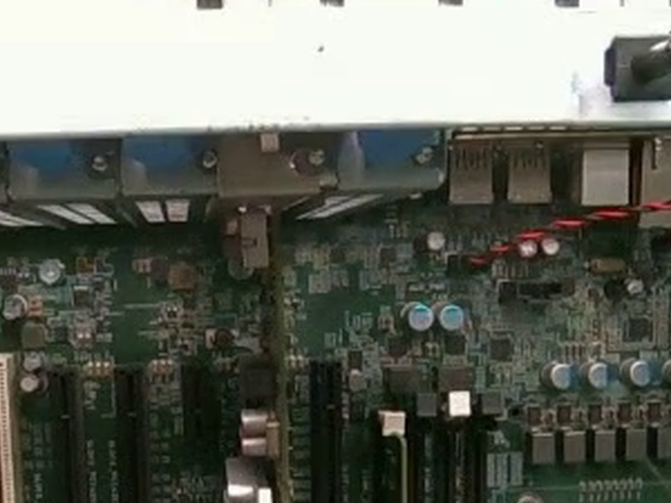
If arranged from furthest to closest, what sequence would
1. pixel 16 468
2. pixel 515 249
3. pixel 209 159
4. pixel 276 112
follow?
pixel 515 249 → pixel 16 468 → pixel 209 159 → pixel 276 112

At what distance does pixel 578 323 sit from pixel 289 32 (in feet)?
0.637

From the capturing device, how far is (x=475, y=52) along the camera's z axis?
0.133 meters

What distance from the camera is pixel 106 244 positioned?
270mm

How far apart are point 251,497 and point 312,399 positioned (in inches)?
2.66

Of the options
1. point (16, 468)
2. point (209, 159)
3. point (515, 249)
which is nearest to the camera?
point (209, 159)

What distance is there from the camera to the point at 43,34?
0.123 m

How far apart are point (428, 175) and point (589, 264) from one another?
0.451 feet

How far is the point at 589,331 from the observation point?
0.970ft

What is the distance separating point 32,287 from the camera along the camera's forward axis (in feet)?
0.875

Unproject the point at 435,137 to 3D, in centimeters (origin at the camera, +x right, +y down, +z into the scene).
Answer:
(1.8, -2.1, 17.4)

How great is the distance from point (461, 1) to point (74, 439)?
7.53 inches

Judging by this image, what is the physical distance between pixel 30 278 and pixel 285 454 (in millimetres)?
110

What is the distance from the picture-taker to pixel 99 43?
12.5 centimetres

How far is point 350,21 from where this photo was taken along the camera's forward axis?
5.11 inches

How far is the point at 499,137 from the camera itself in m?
0.255

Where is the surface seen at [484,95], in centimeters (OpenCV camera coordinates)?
(2.1, -2.2, 13.5)

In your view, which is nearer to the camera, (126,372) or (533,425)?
(126,372)

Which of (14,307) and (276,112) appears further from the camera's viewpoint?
(14,307)

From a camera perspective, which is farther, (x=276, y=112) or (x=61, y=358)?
(x=61, y=358)

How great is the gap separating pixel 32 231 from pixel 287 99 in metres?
0.163

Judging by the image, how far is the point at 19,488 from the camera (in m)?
0.257

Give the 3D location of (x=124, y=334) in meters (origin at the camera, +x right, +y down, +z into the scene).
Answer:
(-0.066, 0.026, 0.271)
